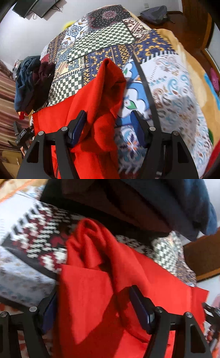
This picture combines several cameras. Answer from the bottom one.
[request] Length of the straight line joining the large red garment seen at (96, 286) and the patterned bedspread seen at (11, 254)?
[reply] Best guess: 8.4 cm.
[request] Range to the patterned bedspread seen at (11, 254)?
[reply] Estimated at 6.4 cm.
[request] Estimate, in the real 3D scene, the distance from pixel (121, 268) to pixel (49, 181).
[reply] About 14.8 cm, straight-line.
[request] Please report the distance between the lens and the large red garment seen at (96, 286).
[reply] Its depth is about 10.4 cm.
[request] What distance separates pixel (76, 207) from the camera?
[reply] 12.0 cm, roughly.
